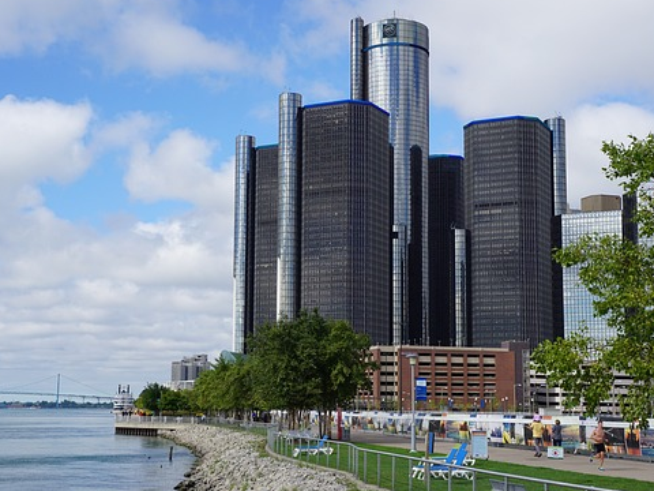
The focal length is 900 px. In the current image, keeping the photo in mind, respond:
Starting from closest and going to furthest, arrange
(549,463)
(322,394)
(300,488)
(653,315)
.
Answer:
(653,315)
(300,488)
(549,463)
(322,394)

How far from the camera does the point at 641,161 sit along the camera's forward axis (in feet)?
65.1

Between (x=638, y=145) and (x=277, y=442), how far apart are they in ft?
120

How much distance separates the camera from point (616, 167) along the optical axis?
66.7 feet

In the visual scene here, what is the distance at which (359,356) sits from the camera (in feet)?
204

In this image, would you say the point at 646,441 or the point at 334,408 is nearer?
the point at 646,441

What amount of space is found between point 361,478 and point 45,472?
51.1 meters

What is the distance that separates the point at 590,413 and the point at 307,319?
1753 inches

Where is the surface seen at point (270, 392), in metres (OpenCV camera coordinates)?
(-3.84, 9.95, 60.82)

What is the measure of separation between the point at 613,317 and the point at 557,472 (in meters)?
12.8

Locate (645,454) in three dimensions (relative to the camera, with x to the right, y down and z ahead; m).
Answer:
(13.34, 8.77, 37.75)

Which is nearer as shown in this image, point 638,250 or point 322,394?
point 638,250

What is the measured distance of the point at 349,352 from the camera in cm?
6100

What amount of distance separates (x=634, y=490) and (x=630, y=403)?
7.21 meters

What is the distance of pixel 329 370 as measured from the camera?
60600mm

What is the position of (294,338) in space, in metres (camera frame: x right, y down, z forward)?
(-2.19, 6.37, 61.14)

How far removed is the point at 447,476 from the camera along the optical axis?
75.1ft

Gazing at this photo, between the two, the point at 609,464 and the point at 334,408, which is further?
the point at 334,408

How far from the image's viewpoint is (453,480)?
73.4 ft

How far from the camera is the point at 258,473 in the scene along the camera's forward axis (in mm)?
41700

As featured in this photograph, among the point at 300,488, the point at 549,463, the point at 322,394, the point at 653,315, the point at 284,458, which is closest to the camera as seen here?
the point at 653,315

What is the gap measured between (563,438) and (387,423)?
29856 mm

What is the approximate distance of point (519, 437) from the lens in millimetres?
47919
